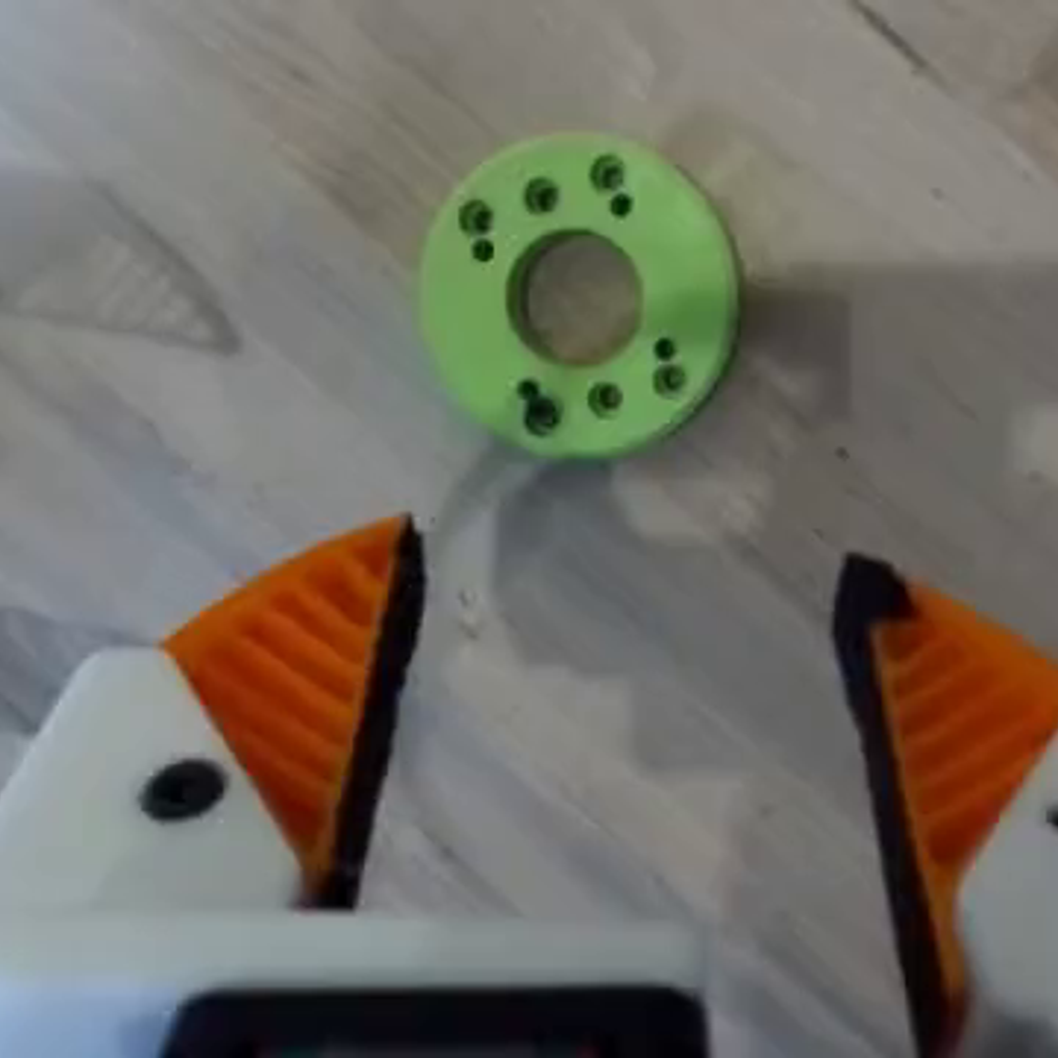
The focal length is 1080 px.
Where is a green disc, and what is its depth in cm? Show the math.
Pixel: (571, 186)
Edge pixels: (578, 136), (578, 456)
Apparent span = 456 - 136 = 320 px
Actual span ≈ 8.5 cm
Depth = focal length · actual span / apparent span = 1080 · 8.5 / 320 = 28.7 cm
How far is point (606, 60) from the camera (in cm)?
30.0
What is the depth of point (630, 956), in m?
0.109
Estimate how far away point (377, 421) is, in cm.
32.5
